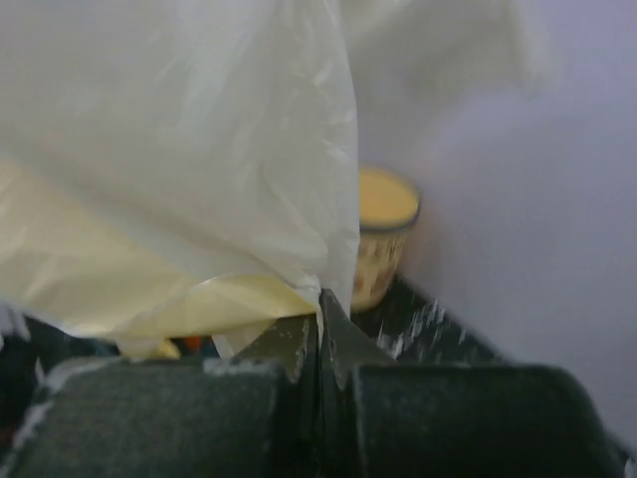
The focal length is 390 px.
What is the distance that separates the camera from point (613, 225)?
1.937 ft

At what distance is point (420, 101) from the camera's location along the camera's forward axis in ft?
2.514

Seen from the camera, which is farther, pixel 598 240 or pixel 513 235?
pixel 513 235

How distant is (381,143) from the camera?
889 millimetres

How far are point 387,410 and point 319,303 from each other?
0.293ft

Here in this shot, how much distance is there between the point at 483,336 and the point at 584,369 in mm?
184

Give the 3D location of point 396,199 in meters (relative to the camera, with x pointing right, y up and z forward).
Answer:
(0.151, 0.089, 0.794)

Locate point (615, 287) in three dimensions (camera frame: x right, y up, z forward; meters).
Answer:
(0.475, -0.071, 0.625)

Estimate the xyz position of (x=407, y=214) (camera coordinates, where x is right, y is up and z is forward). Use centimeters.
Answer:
(16.3, 5.5, 75.0)

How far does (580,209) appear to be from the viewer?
61.8 cm

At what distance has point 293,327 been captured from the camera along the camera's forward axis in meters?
0.100

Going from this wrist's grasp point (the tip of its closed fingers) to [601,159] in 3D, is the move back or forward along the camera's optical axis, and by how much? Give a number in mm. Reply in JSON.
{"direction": "forward", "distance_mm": 420}

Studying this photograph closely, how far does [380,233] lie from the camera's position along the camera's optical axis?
743mm

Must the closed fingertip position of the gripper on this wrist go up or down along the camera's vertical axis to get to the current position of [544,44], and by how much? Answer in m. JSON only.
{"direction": "up", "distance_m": 0.313}

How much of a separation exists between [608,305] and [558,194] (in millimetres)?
204

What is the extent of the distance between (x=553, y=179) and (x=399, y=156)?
32.3 cm

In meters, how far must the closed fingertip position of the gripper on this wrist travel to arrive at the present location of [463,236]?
0.731

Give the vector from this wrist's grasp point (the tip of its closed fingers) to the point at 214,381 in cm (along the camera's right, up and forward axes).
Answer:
(-0.8, 0.7, -11.6)

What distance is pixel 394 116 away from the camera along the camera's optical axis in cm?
82.8

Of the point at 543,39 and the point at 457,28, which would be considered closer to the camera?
the point at 543,39

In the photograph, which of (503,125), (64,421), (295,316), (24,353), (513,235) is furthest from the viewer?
(513,235)

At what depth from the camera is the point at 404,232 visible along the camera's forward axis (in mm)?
783

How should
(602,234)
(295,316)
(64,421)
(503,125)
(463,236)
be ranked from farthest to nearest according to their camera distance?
1. (463,236)
2. (503,125)
3. (602,234)
4. (295,316)
5. (64,421)

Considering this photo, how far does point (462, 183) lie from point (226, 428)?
0.800 m

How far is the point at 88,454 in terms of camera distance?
0.029 metres

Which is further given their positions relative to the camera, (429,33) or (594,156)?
(429,33)

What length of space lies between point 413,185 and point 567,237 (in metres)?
0.323
